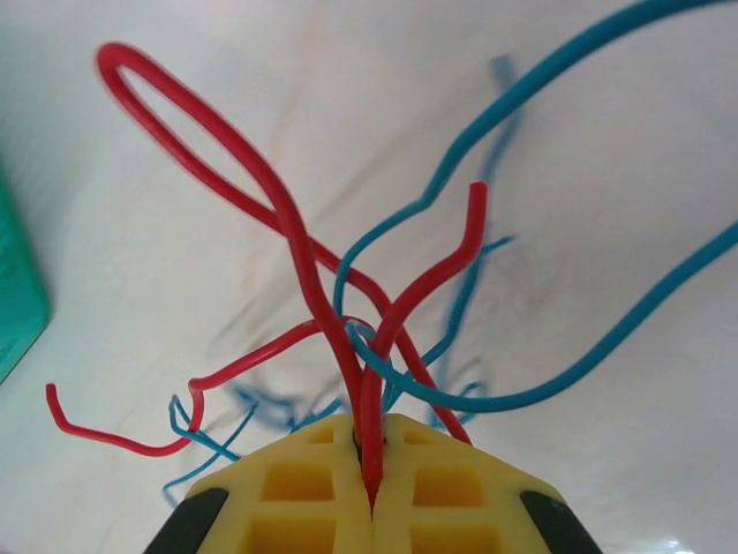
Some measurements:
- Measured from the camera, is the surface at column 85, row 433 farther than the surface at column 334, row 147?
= Yes
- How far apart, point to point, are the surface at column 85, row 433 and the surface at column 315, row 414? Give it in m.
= 0.156
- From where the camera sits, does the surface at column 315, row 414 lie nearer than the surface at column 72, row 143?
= Yes
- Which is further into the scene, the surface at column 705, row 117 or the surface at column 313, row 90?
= surface at column 313, row 90
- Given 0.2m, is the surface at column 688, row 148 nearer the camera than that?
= Yes
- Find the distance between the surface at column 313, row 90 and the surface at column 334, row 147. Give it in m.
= 0.026
